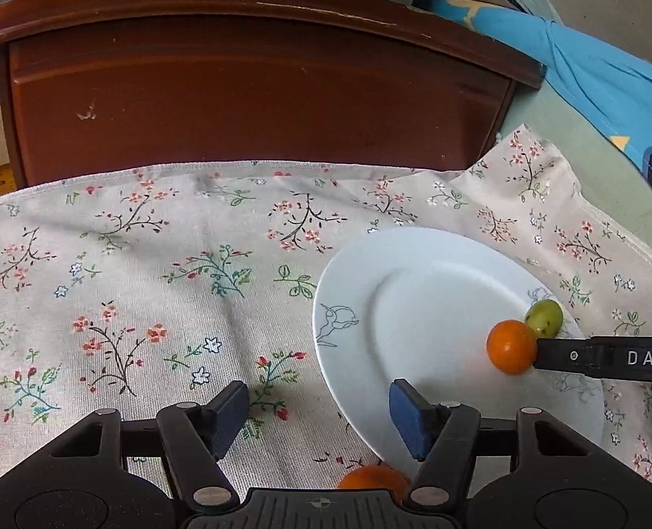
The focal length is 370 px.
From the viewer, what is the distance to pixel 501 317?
0.232m

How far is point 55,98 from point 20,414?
8.02 inches

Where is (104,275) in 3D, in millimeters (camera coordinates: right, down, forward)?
(-129, 4, 189)

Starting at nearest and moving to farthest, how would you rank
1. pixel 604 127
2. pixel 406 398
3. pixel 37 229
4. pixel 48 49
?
pixel 406 398 < pixel 48 49 < pixel 37 229 < pixel 604 127

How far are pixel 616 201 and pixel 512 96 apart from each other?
15.7 centimetres

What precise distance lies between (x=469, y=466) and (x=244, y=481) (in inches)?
3.90

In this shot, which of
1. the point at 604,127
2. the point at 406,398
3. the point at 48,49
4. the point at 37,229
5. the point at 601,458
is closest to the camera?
the point at 601,458

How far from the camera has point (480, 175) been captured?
1.165 ft

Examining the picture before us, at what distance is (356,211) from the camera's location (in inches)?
10.74

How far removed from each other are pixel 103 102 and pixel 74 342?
6.48 inches

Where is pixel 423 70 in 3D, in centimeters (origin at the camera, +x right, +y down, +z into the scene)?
(8.1, -16.5, 27.5)

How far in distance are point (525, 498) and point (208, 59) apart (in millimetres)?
273

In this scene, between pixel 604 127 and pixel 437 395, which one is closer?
pixel 437 395

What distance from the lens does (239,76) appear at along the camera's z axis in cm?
23.5

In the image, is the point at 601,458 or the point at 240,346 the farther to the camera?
the point at 240,346

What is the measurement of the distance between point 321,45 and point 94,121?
17.1 centimetres

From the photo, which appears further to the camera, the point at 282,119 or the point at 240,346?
the point at 282,119

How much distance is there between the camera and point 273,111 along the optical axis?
0.871 feet

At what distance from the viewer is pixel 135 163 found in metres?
0.251

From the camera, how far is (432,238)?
26.8cm

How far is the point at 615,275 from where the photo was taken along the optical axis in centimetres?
24.7

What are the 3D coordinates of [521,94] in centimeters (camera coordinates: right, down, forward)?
(20.9, -18.8, 32.9)

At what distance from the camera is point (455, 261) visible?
0.260 meters
